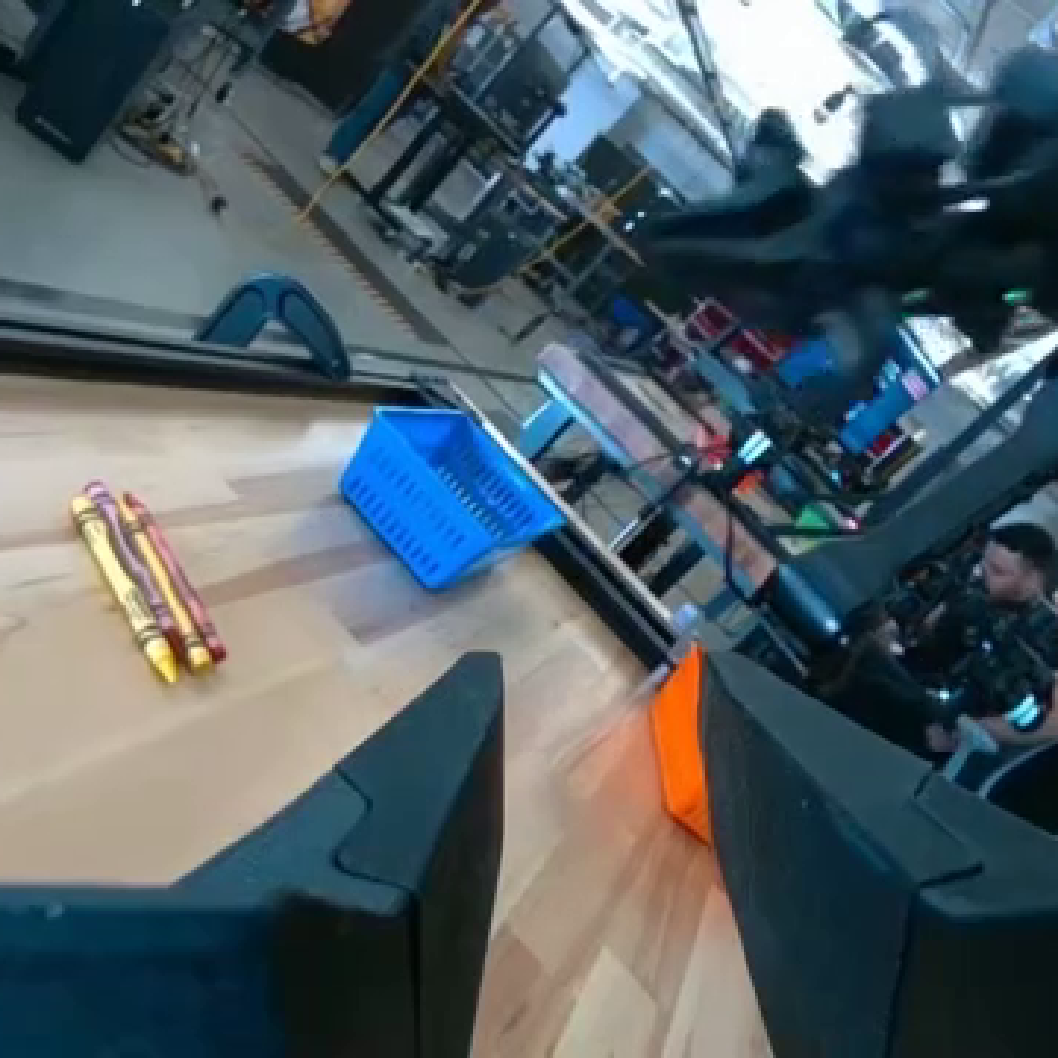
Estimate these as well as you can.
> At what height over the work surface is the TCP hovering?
Around 189 mm
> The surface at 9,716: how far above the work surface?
Around 0 mm
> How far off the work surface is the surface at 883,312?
Around 281 mm
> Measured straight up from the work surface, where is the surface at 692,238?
Around 246 mm
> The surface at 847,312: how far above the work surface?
Around 272 mm
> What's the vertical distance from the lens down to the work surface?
Around 227 mm
